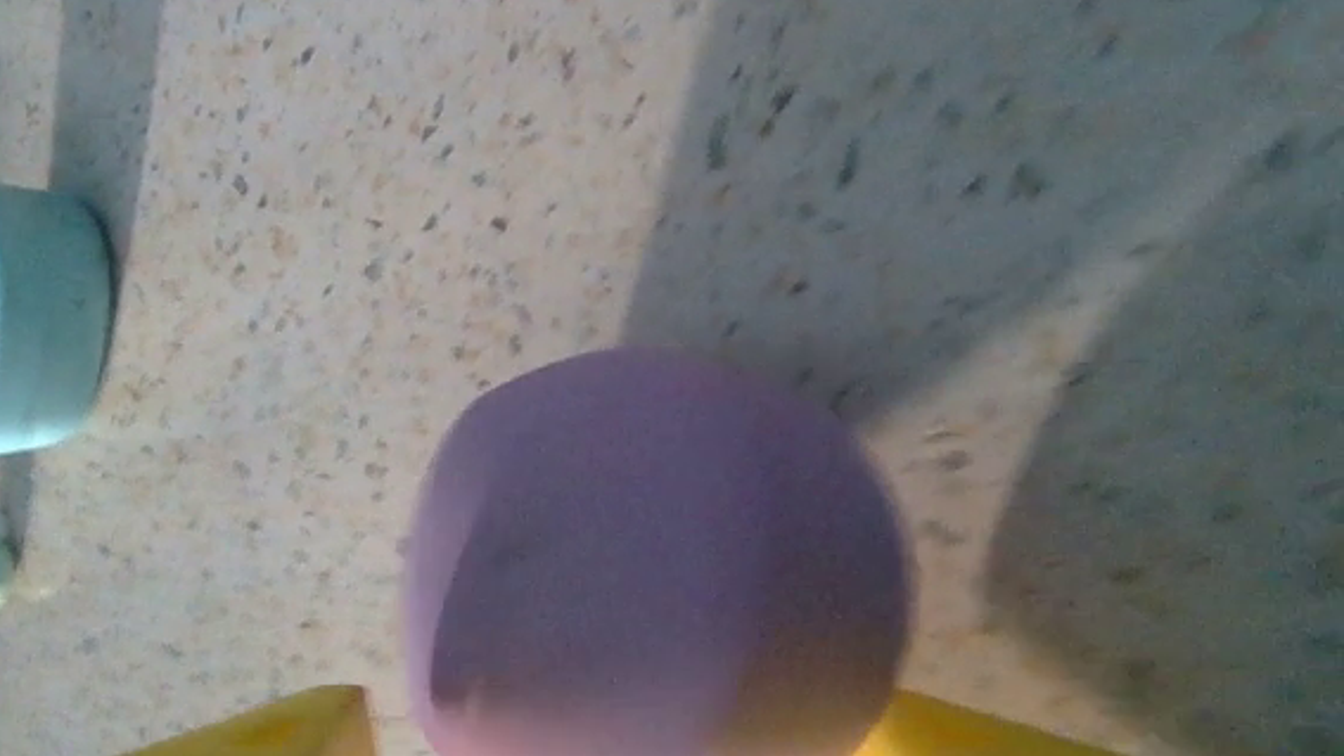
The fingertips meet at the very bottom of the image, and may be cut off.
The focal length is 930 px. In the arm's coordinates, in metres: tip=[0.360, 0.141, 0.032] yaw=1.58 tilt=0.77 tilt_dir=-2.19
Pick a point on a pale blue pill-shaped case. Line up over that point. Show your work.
Pale blue pill-shaped case: pixel (17, 316)
Going straight down, the gripper lands at: (602, 735)
Offset right in the picture ≈ -0.145 m
Offset up in the picture ≈ 0.047 m
Picture right, in the arm's axes = (cos(yaw), sin(yaw)) = (cos(1.58), sin(1.58)) = (-0.009, 1.000)
Picture up, in the arm's axes = (-sin(yaw), cos(yaw)) = (-1.000, -0.009)
Move = offset right × picture right + offset up × picture up = -0.145 × (-0.009, 1.000) + 0.047 × (-1.000, -0.009) = (-0.046, -0.145) m
Target = tip + move = (0.360, 0.141) + (-0.046, -0.145) = (0.314, -0.004) m
Distance to move = √((-0.046)² + (-0.145)²) = 0.152 m
Lined up to begin with (within 0.02 m)? 0.152 ≥ 0.02, so no
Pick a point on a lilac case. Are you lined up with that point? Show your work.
Lilac case: pixel (645, 569)
Going straight down, the gripper lands at: (602, 735)
Offset right in the picture ≈ 0.012 m
Offset up in the picture ≈ 0.020 m
Picture right, in the arm's axes = (cos(yaw), sin(yaw)) = (cos(1.58), sin(1.58)) = (-0.009, 1.000)
Picture up, in the arm's axes = (-sin(yaw), cos(yaw)) = (-1.000, -0.009)
Move = offset right × picture right + offset up × picture up = 0.012 × (-0.009, 1.000) + 0.020 × (-1.000, -0.009) = (-0.020, 0.012) m
Target = tip + move = (0.360, 0.141) + (-0.020, 0.012) = (0.340, 0.153) m
Distance to move = √((-0.020)² + 0.012²) = 0.023 m
Lined up (within 0.02 m)? 0.023 ≥ 0.02, so no
